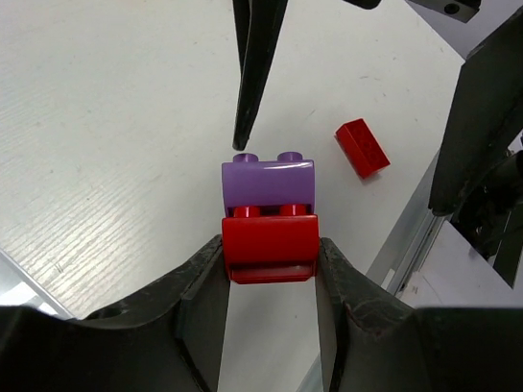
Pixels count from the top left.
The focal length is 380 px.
Which way must the red lego located at column 355, row 137 move to reach the purple lego located at column 252, row 183, left or right?

left

Quick one: is the purple lego located at column 252, row 183 closer to the lens than the red lego located at column 355, row 137, or farther?

closer

Robot gripper fingers open to 2cm: is the red lego located at column 355, row 137 narrow enough to fit between them? Answer yes or no.

no

